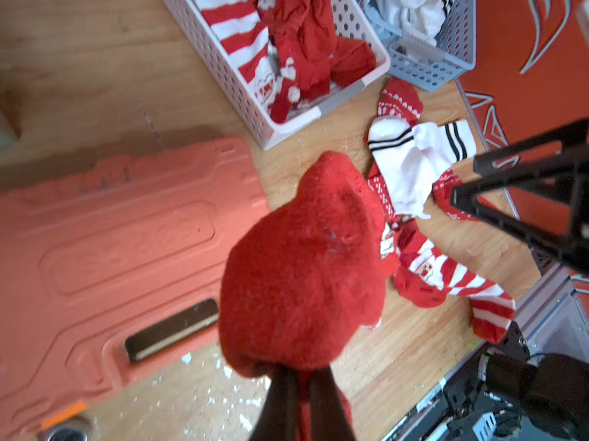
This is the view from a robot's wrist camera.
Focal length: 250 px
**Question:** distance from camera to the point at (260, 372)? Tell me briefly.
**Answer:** 8.5 cm.

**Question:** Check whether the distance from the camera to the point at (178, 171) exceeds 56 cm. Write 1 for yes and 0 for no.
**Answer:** 0

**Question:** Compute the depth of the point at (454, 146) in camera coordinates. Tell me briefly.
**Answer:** It's 45.9 cm away.

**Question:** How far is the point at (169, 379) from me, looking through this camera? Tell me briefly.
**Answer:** It's about 28.1 cm away.

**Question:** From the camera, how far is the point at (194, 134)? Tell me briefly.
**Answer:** The point at (194, 134) sits about 32.3 cm away.

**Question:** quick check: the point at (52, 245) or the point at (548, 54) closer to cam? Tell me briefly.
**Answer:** Pretty sure it's the point at (52, 245).

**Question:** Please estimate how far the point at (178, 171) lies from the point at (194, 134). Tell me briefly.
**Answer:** Around 8.6 cm, point to point.

